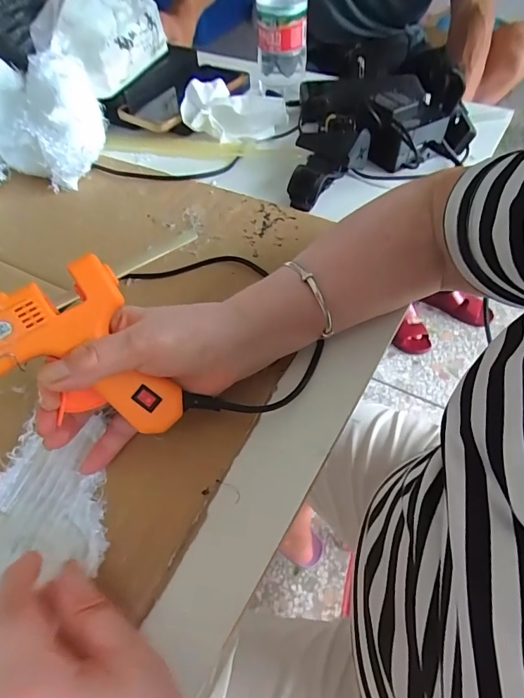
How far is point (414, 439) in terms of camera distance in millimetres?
467

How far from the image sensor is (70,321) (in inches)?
9.04

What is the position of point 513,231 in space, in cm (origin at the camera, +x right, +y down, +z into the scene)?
(15.2, -7.1, 24.5)

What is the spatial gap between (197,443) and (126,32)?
1.728ft

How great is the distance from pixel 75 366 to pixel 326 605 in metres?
0.886

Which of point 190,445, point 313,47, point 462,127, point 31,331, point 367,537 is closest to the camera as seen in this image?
point 31,331

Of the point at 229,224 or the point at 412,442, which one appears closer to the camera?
the point at 229,224

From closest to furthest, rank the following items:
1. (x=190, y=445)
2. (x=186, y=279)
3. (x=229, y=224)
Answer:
(x=190, y=445)
(x=186, y=279)
(x=229, y=224)

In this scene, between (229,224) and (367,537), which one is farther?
(229,224)

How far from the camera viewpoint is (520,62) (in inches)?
32.74

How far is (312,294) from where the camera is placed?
10.66 inches

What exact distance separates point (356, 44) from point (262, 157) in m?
0.733

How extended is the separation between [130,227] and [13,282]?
0.398 feet

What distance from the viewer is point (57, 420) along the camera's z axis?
23.3 centimetres

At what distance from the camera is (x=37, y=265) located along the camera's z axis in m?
0.388

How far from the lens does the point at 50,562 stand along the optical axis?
0.230m

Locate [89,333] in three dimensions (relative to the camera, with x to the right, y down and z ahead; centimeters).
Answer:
(-10.0, -0.9, 23.6)

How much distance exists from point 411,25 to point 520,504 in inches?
47.31

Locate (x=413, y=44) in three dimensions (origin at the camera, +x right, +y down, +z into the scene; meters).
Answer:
(0.395, -0.796, 1.057)

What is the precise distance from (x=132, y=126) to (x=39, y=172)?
134 millimetres

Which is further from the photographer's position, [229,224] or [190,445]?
[229,224]

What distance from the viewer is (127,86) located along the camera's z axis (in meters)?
0.514

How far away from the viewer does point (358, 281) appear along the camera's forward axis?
29.3 centimetres
